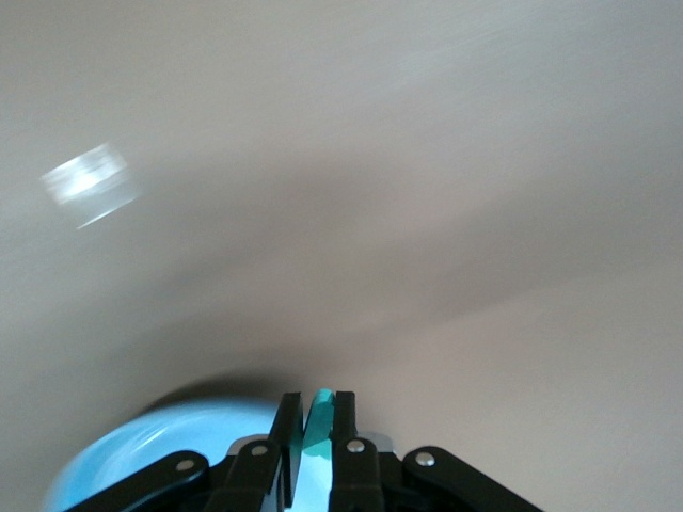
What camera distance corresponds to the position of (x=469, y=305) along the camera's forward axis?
0.234 meters

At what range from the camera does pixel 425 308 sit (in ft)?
0.768

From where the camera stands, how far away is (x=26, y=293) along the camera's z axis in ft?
0.736

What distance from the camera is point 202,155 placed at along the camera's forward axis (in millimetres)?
203

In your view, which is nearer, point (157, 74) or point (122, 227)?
point (157, 74)

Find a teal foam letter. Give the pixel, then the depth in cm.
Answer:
(317, 421), 15.0 cm

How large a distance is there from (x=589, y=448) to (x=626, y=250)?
0.453ft

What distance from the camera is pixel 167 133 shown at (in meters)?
0.200

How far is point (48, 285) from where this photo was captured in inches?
8.79

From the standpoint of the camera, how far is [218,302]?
0.752ft

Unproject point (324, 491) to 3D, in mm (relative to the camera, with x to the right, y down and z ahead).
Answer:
(-13, 150, 267)

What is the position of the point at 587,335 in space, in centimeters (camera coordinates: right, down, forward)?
(14.4, 4.4, 24.3)

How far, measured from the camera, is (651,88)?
199 mm

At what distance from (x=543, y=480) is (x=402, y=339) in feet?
0.494

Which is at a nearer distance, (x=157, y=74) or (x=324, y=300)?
(x=157, y=74)

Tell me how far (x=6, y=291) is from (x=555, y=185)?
0.299 m

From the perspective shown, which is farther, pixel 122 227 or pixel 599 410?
pixel 599 410

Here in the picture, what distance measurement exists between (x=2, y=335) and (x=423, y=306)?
0.238 metres
